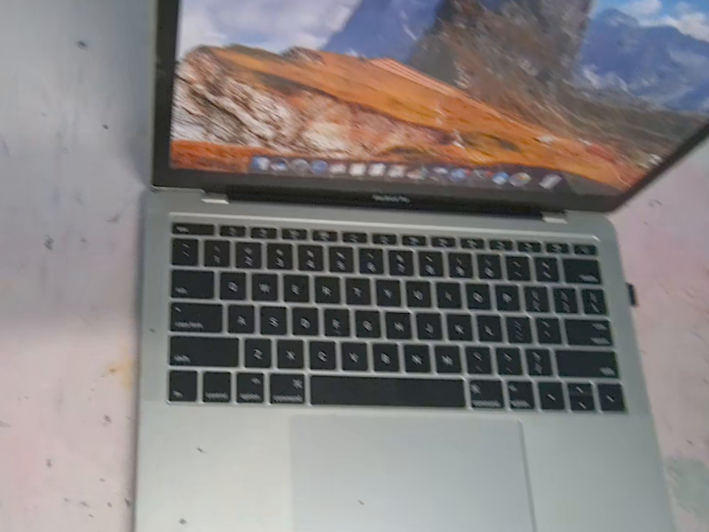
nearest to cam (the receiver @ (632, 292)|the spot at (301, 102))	spot at (301, 102)
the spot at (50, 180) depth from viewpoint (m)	0.279
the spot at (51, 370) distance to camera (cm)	24.5
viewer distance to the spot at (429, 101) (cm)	28.3
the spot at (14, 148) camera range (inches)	10.9
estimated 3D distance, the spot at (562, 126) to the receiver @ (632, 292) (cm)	14.2
